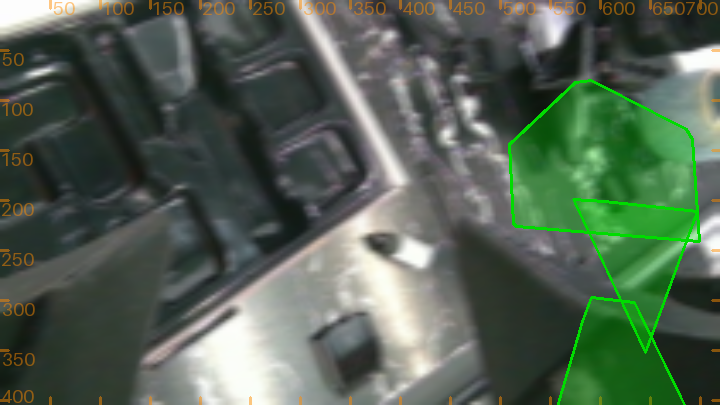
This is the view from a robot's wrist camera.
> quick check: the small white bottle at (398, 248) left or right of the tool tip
right
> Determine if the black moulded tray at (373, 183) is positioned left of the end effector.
no
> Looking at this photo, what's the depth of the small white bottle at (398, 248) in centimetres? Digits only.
40.5
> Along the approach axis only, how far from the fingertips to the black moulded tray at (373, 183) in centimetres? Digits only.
14.0
